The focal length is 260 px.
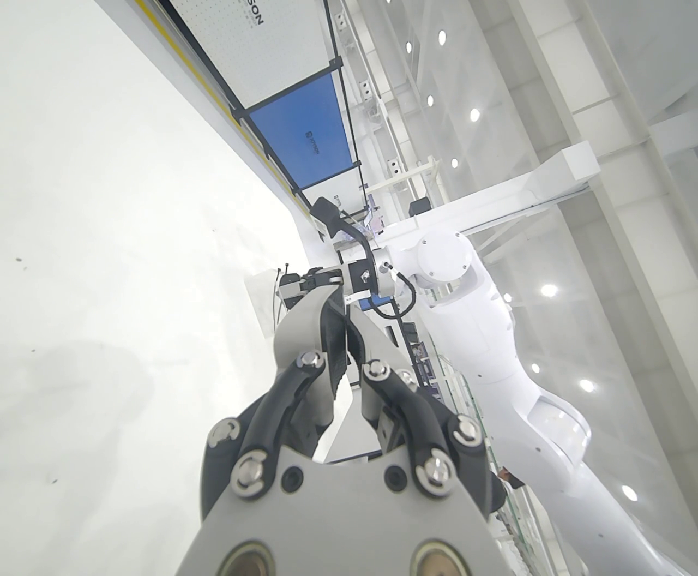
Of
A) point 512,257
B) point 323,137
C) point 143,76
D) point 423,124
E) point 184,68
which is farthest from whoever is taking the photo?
point 423,124

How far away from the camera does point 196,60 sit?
4.985 feet

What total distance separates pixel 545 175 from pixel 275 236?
3.282 meters

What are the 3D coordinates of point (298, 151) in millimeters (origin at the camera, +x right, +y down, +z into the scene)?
(-482, -1586, 2580)

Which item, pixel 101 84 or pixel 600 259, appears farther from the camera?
pixel 600 259

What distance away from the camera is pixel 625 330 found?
256.0 centimetres

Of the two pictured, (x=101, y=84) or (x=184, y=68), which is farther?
(x=184, y=68)

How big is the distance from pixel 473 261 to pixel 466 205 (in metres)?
3.223

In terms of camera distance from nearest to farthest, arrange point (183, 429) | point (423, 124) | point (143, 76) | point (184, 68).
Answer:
point (183, 429) → point (143, 76) → point (184, 68) → point (423, 124)

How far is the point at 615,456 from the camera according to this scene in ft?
9.854

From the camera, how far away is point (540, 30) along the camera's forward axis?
2.310 m

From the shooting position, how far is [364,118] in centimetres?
481.1

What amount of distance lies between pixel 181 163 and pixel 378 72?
20.898 feet

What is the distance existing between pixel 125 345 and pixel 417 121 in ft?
20.438

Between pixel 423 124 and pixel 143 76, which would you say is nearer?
pixel 143 76

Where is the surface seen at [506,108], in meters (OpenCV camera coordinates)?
(2.070, -2.498, 3.094)

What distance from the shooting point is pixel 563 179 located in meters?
2.398

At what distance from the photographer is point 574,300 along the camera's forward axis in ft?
10.192

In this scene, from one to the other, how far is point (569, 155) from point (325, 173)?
2476mm

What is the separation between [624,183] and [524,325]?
246.7cm

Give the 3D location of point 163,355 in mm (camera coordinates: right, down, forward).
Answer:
(-144, 41, 196)

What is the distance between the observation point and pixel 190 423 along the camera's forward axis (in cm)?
19.7

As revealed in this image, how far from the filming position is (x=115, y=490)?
13.4 cm
